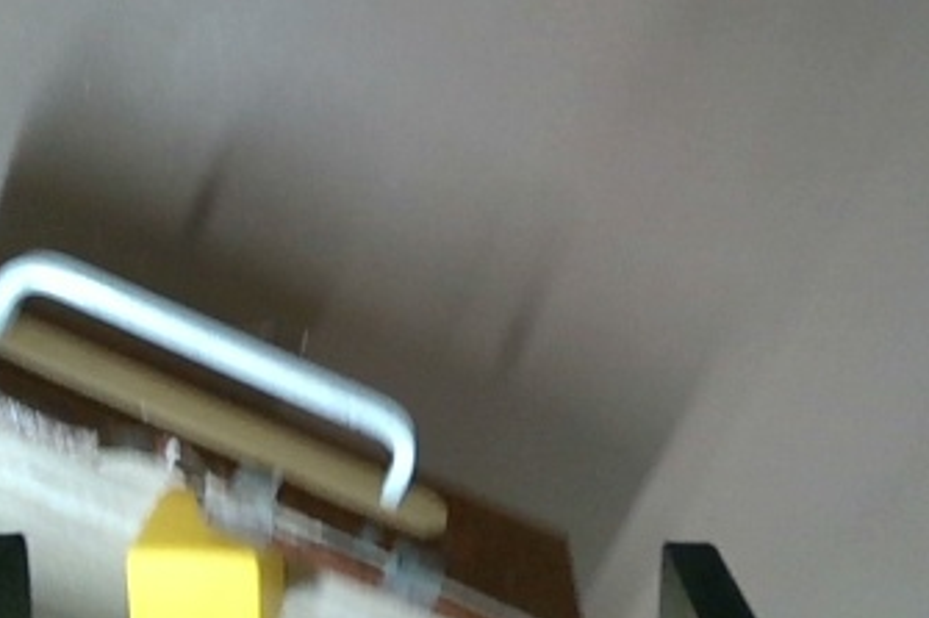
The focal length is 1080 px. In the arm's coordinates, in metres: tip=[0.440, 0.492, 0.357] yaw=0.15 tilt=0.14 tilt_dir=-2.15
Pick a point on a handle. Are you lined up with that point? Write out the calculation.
Handle: pixel (59, 278)
Going straight down, the gripper lands at: (468, 135)
Offset right in the image ~ -0.143 m
Offset up in the image ~ -0.027 m
Image right, in the arm's axes = (cos(yaw), sin(yaw)) = (cos(0.15), sin(0.15)) = (0.989, 0.149)
Image up, in the arm's axes = (-sin(yaw), cos(yaw)) = (-0.149, 0.989)
Move = offset right * image right + offset up * image up = -0.143 * (0.989, 0.149) + (-0.027) * (-0.149, 0.989) = (-0.137, -0.048) m
New position = tip + move = (0.440, 0.492) + (-0.137, -0.048) = (0.303, 0.444) m
Distance to move = sqrt((-0.137)**2 + (-0.048)**2) = 0.145 m
Lined up (within 0.02 m)? 0.145 >= 0.02, so no
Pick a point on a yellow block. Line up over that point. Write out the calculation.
Yellow block: pixel (206, 591)
Going straight down, the gripper lands at: (468, 135)
Offset right in the image ~ -0.088 m
Offset up in the image ~ -0.140 m
Image right, in the arm's axes = (cos(yaw), sin(yaw)) = (cos(0.15), sin(0.15)) = (0.989, 0.149)
Image up, in the arm's axes = (-sin(yaw), cos(yaw)) = (-0.149, 0.989)
Move = offset right * image right + offset up * image up = -0.088 * (0.989, 0.149) + (-0.140) * (-0.149, 0.989) = (-0.066, -0.152) m
New position = tip + move = (0.440, 0.492) + (-0.066, -0.152) = (0.374, 0.340) m
Distance to move = sqrt((-0.066)**2 + (-0.152)**2) = 0.166 m
Already lined up (within 0.02 m)? 0.166 >= 0.02, so no
